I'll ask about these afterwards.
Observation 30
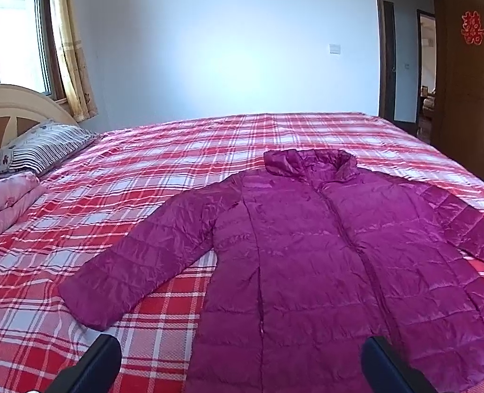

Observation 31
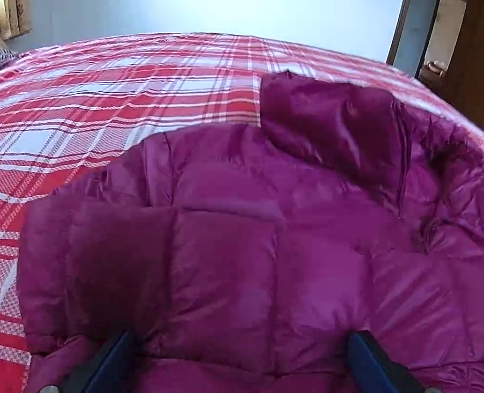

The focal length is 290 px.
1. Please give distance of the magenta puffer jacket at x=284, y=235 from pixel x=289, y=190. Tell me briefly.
Roughly 5 cm in a straight line.
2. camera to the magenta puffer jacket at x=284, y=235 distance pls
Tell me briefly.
Roughly 12 cm from the viewpoint.
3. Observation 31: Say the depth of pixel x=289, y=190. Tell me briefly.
Roughly 16 cm from the viewpoint.
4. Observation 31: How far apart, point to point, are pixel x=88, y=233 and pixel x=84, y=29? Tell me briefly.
214 cm or so.
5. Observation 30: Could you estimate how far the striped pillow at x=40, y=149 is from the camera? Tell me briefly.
Approximately 104 cm.
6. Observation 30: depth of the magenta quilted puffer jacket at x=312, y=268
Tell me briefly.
36 cm or so.
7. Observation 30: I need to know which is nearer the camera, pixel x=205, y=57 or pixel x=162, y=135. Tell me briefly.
Pixel x=162, y=135, it seems.
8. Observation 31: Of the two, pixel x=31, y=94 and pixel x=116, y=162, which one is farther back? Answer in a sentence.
I think pixel x=31, y=94.
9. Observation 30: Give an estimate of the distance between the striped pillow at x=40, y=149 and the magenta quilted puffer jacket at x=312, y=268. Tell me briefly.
About 122 cm.
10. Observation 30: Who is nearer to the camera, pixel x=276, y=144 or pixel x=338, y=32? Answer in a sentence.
I'd say pixel x=276, y=144.
